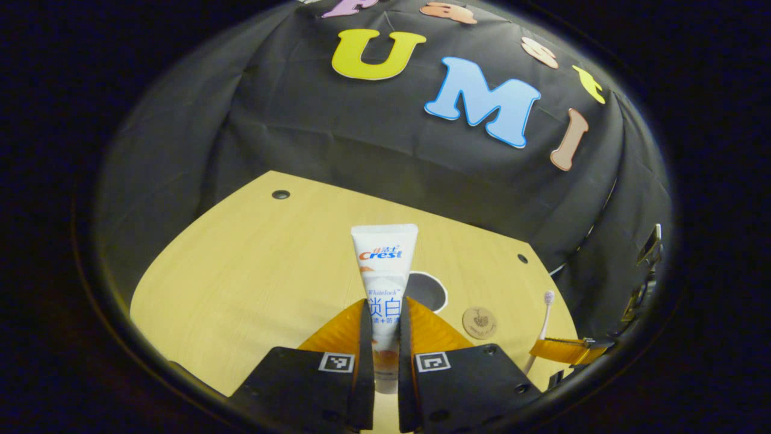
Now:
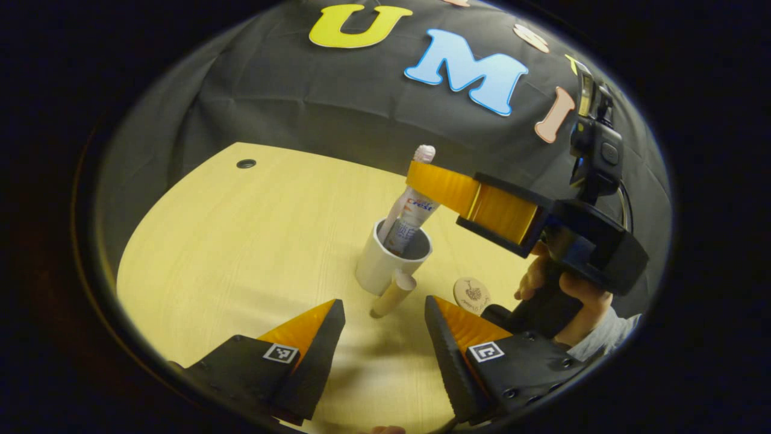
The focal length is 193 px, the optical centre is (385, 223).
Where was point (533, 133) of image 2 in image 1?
[549, 162]
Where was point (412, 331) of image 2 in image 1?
hidden
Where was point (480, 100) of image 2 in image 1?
[497, 133]
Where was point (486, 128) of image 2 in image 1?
[503, 162]
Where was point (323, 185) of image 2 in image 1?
[352, 219]
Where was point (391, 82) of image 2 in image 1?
[413, 118]
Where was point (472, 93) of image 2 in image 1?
[488, 126]
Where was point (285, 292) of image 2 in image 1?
[320, 313]
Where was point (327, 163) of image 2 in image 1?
[356, 197]
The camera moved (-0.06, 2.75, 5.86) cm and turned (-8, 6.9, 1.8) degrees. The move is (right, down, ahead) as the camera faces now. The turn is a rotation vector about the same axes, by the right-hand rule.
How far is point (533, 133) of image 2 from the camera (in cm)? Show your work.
Same point in image 1: (549, 162)
Lens distortion: too large to triangulate
Estimated depth ≈ 49.5 cm
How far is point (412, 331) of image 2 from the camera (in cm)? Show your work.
Same point in image 1: hidden, so can't triangulate
Estimated depth ≈ 24.6 cm
